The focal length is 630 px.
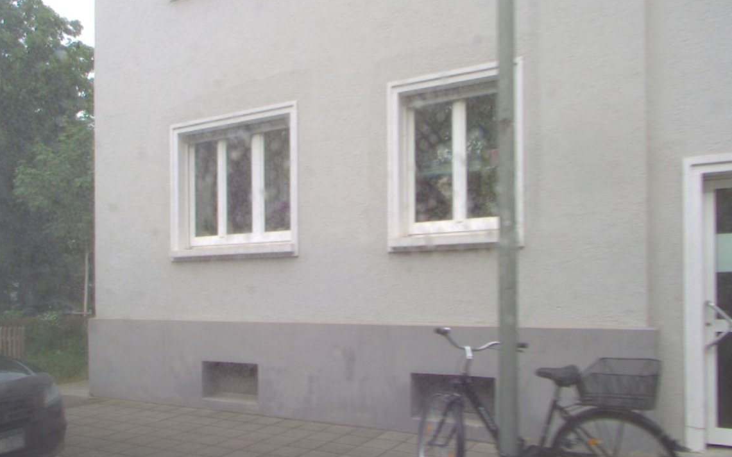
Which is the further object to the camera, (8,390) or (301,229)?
(301,229)

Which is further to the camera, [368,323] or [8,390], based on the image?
[368,323]

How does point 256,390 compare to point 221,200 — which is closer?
point 256,390

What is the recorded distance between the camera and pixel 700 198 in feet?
17.3

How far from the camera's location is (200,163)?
26.7 ft

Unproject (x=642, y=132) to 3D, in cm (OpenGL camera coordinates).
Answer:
(220, 73, -537)

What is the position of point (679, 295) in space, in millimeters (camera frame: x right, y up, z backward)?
(2501, -526, -5269)

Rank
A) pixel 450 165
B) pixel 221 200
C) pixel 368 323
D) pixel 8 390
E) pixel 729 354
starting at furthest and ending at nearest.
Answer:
1. pixel 221 200
2. pixel 450 165
3. pixel 368 323
4. pixel 729 354
5. pixel 8 390

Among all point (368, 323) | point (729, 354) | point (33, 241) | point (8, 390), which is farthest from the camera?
point (33, 241)

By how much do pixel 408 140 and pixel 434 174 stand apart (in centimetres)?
52

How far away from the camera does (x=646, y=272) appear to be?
17.4ft

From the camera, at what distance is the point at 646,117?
5.40 m

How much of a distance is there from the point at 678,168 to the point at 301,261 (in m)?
3.58

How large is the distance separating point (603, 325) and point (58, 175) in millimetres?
14659

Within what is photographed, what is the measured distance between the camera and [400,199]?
6.31 meters

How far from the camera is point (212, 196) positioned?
812 cm

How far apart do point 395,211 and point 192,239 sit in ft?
9.35

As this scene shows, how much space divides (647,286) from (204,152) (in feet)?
17.8

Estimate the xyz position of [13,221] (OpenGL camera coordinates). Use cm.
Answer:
(-1666, 36, -2862)

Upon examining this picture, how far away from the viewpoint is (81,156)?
16.1 metres

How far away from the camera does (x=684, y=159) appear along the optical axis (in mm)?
5373

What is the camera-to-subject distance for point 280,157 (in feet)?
25.2

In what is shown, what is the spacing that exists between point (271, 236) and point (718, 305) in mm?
4392
